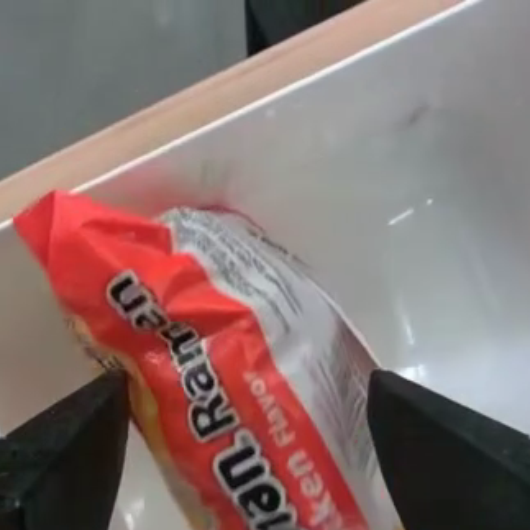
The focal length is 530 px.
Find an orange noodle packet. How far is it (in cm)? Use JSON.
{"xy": [237, 409], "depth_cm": 9.6}
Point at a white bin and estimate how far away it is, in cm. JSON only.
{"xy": [525, 196], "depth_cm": 18.5}
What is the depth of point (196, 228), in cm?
10.7
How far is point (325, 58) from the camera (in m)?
0.18
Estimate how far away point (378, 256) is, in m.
0.19
